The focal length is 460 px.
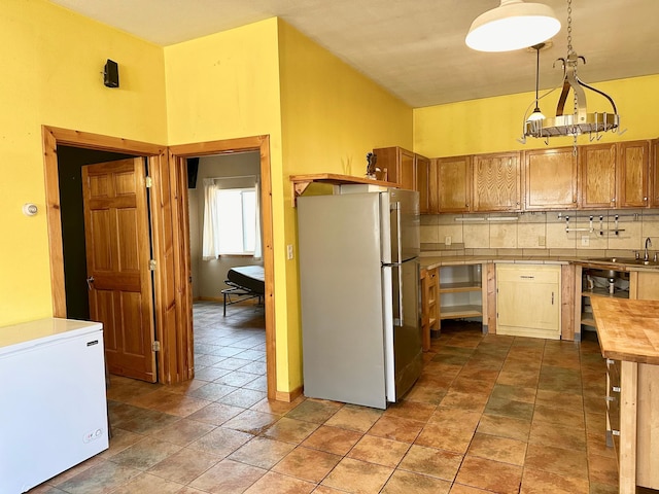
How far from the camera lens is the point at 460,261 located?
5125mm

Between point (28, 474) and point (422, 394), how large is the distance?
8.52ft

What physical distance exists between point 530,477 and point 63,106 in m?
3.59

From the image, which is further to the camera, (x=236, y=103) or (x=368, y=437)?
(x=236, y=103)

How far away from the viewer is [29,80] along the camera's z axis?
111 inches

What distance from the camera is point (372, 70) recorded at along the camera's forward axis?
4512mm

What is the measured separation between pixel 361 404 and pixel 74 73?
305 cm

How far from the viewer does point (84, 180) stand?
4.21 metres

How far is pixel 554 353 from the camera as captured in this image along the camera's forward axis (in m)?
4.52

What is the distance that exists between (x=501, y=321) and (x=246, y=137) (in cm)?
357

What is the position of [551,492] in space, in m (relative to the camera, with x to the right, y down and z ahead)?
(1.11, 1.23, 2.30)

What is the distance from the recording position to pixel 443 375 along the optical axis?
4.00 metres

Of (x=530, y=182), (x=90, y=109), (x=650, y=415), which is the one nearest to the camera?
(x=650, y=415)

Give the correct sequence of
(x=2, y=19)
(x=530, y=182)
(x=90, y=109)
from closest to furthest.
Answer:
(x=2, y=19) → (x=90, y=109) → (x=530, y=182)

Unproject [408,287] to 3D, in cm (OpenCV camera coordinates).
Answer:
(61, 31, 354)

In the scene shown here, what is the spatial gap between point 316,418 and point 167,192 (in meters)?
2.17

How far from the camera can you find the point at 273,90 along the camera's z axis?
336 centimetres

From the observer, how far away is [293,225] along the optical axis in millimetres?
3539

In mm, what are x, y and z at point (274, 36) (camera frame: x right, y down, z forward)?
(-398, -1522, 3309)

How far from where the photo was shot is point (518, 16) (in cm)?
184

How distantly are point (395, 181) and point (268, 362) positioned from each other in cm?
240

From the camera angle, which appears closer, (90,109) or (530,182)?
(90,109)

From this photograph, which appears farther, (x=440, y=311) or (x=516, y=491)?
(x=440, y=311)
